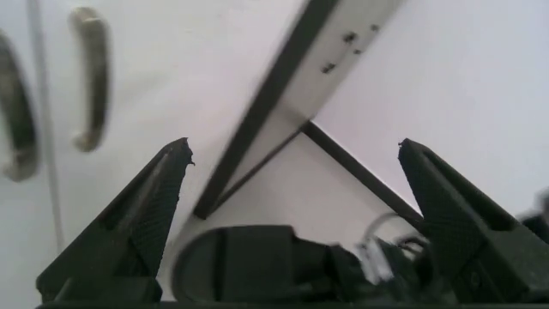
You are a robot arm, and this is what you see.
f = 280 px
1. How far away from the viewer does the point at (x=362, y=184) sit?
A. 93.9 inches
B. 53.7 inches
B
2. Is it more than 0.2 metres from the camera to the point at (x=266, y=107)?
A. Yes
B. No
A
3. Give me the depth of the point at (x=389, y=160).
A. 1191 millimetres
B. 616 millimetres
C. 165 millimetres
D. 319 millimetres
A
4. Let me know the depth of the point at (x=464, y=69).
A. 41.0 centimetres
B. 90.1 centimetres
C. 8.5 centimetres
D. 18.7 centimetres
B
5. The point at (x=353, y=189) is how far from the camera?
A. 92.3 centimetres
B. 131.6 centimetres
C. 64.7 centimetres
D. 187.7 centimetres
B
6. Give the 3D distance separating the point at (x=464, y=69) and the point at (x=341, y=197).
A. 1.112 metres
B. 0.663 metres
B
